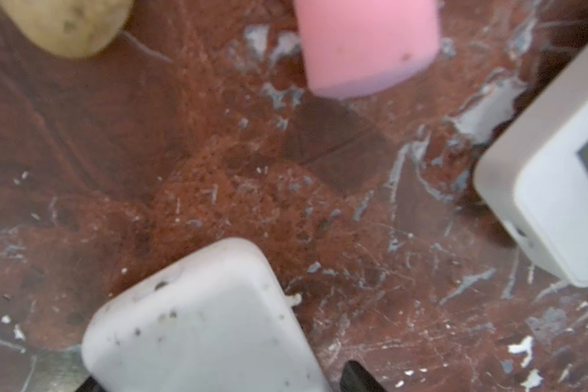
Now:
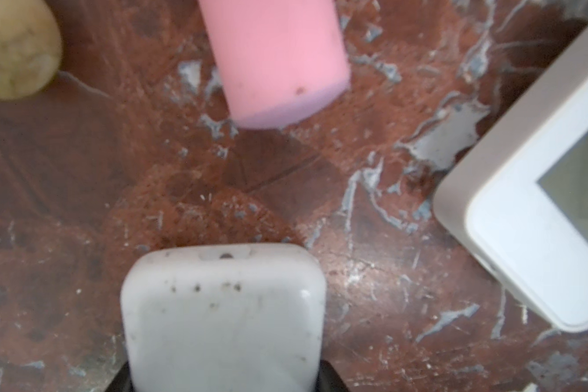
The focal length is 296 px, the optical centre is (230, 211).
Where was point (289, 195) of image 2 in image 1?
[342, 168]
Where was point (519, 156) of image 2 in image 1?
[565, 128]
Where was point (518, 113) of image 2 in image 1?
[560, 89]
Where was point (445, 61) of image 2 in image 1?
[495, 37]
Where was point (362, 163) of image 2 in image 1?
[412, 137]
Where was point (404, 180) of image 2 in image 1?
[446, 153]
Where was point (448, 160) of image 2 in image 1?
[487, 134]
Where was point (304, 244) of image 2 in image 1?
[351, 216]
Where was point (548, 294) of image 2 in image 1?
[569, 255]
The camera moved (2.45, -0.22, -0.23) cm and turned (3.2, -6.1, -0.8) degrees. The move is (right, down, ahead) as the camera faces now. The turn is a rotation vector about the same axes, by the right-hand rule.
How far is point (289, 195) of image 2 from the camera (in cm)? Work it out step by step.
Same point in image 1: (342, 168)
Lens distortion: small
With the camera's turn undone = (342, 168) rotated by (-3.2, 6.1, 0.8) degrees = (379, 185)
Disparity in x = 379 - 289 = 90 px
Pixels from centre = 379 - 230 = 149 px
Depth = (focal length * move right - pixels from centre * move ahead) / disparity = (296 * 2.45 - 149 * (-0.23)) / 90 = (725.2 - (-34.27)) / 90 = 759.47 / 90 = 8.4 cm
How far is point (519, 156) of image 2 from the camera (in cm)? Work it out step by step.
Same point in image 1: (565, 128)
Lens distortion: small
With the camera's turn undone = (565, 128) rotated by (-3.2, 6.1, 0.8) degrees = (642, 141)
Disparity in x = 642 - 519 = 123 px
Pixels from centre = 642 - 230 = 412 px
Depth = (focal length * move right - pixels from centre * move ahead) / disparity = (296 * 2.45 - 412 * (-0.23)) / 123 = (725.2 - (-94.76)) / 123 = 819.96 / 123 = 6.7 cm
